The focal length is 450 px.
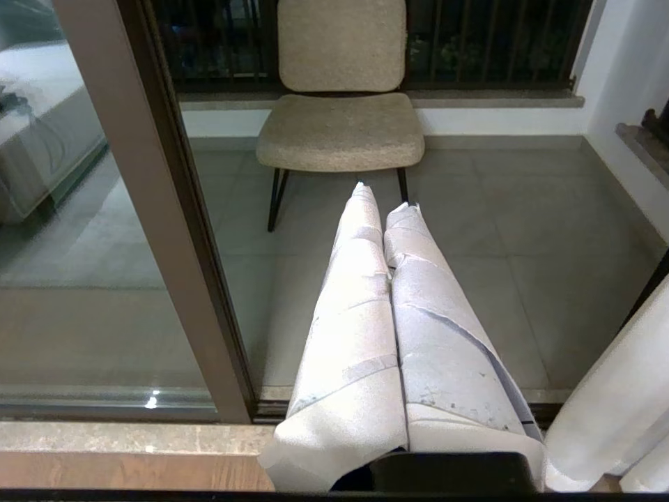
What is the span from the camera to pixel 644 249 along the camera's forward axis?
5.482ft

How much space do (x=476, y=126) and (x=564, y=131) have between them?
426mm

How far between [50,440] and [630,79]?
2.397 metres

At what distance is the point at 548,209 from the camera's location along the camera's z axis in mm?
1857

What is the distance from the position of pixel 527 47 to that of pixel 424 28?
48.0 cm

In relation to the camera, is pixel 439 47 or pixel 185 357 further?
pixel 439 47

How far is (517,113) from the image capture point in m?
2.142

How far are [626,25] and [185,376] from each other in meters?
2.118

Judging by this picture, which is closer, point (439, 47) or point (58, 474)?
point (58, 474)

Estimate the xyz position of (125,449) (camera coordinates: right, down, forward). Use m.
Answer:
(-0.534, 0.508, 1.147)

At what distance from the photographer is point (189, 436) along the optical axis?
3.853 feet

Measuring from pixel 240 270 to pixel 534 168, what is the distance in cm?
139.8

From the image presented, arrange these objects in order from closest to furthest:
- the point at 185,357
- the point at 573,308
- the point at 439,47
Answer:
1. the point at 185,357
2. the point at 573,308
3. the point at 439,47

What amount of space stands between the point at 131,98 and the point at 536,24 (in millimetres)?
1946

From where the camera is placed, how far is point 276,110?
1818 mm

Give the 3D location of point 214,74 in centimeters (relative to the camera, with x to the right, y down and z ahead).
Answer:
(-58.2, -86.3, 223.2)

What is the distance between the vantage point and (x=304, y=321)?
1.517 meters

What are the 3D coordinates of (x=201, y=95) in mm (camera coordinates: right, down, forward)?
(-644, -750, 2212)

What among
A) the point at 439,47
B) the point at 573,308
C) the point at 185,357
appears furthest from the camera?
the point at 439,47

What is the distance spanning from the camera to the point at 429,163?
6.951 feet

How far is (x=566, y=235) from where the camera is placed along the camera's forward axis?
174.5 centimetres

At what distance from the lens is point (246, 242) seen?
1803mm

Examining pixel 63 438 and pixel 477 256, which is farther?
pixel 477 256
